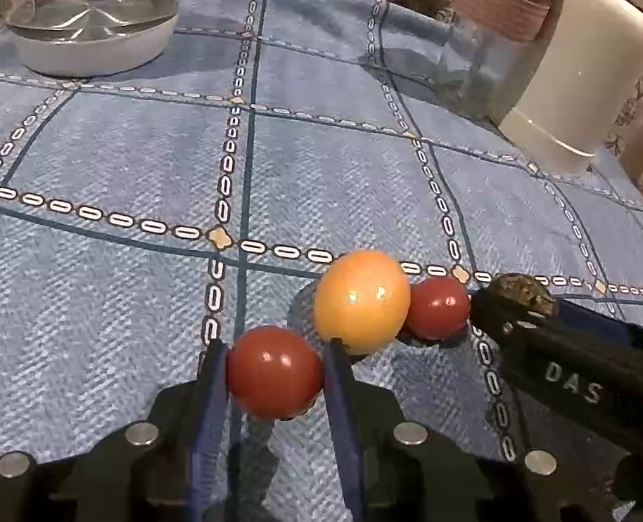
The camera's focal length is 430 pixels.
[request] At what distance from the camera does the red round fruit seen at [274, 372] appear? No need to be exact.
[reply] 0.11 metres.
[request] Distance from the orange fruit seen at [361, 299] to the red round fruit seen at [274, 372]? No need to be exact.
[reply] 0.06 metres.
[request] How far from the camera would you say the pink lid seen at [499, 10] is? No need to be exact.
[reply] 0.29 metres.
